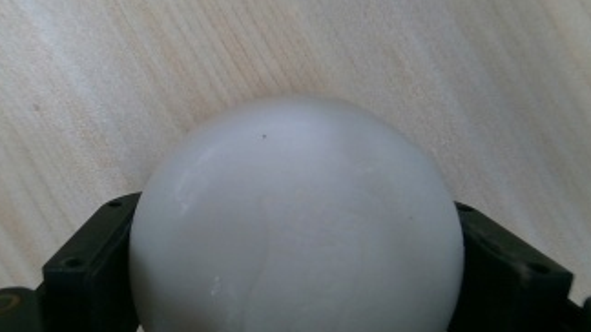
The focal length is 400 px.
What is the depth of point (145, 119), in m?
0.105
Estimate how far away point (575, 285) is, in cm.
11.0
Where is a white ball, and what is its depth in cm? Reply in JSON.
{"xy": [296, 261], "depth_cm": 6.6}
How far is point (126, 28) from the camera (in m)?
0.102
